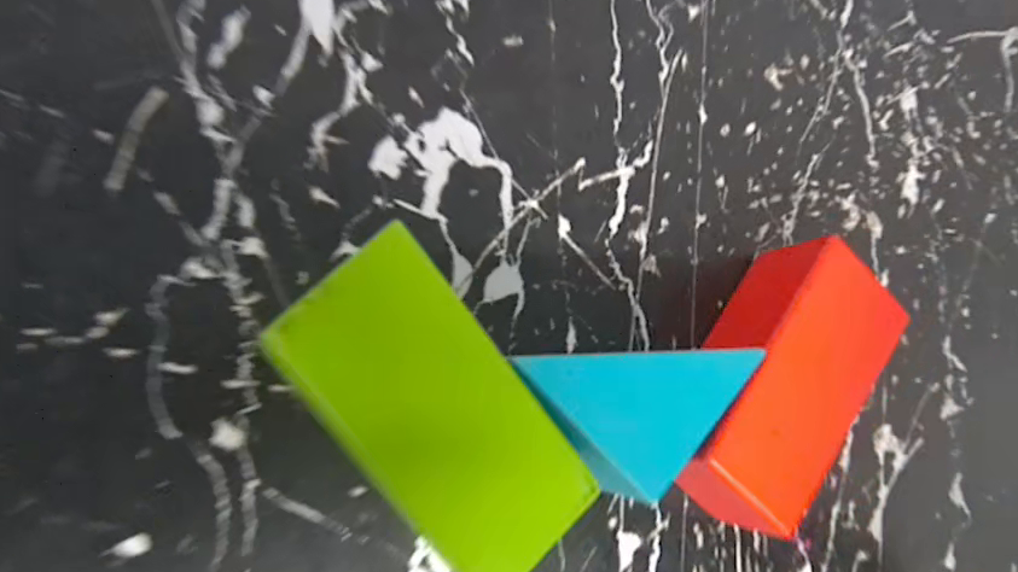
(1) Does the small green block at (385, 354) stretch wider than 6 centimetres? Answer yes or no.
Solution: No
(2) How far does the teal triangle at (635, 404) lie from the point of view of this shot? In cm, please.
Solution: 15.4
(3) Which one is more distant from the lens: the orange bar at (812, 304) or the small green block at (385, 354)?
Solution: orange bar
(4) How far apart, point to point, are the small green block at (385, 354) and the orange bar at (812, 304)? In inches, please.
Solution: 3.6
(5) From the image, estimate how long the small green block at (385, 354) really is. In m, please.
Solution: 0.058
